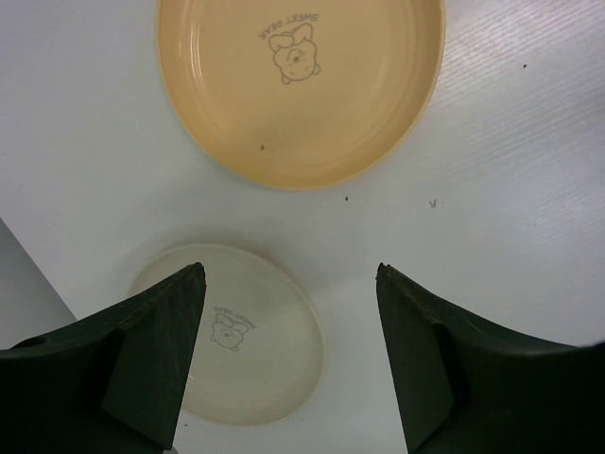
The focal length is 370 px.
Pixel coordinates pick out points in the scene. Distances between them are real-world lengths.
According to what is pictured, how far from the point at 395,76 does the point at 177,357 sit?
236mm

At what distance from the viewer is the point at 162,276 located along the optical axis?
1.139ft

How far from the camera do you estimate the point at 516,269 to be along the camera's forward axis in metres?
0.296

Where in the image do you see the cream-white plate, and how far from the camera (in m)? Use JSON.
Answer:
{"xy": [241, 341], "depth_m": 0.364}

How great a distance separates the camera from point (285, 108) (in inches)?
11.25

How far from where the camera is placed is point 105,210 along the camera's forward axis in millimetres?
345

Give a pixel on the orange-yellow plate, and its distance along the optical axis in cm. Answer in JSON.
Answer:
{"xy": [298, 85], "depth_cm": 27.9}

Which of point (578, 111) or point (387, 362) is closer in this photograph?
point (578, 111)

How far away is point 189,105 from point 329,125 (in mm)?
109

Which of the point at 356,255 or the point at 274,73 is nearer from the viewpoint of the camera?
the point at 274,73

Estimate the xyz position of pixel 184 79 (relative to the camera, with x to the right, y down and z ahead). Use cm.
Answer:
(-9.3, -11.3, 28.2)

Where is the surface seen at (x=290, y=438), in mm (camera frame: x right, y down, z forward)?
(-17, 228, 397)

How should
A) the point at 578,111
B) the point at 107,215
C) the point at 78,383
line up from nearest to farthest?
the point at 78,383, the point at 578,111, the point at 107,215

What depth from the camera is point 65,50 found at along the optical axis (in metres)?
0.304

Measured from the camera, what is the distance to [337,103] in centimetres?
27.8

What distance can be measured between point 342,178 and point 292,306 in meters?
0.135

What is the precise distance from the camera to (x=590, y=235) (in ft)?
0.911

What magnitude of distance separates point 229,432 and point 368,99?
37.6 centimetres

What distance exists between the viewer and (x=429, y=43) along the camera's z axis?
248mm
